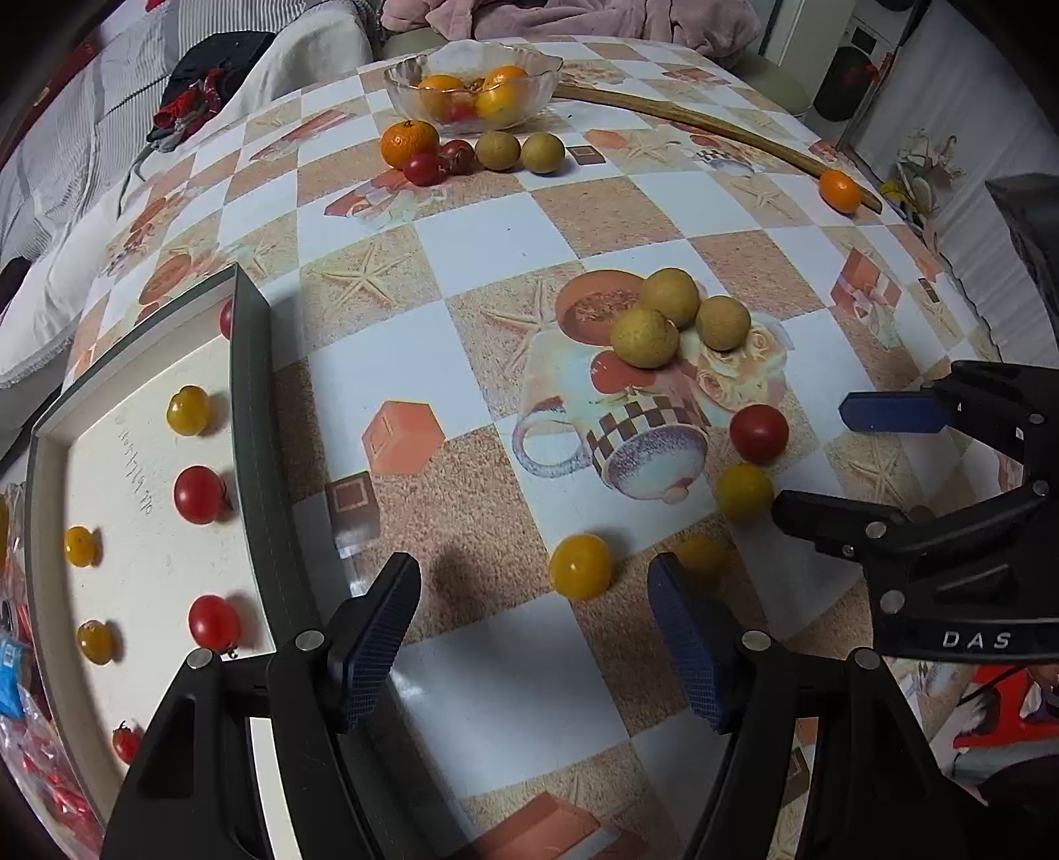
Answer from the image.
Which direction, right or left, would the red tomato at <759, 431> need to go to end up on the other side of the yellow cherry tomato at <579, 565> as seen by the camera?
Left

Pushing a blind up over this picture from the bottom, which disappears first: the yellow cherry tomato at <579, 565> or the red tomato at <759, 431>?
The yellow cherry tomato

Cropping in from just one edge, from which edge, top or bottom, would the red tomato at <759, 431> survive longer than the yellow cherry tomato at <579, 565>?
Bottom

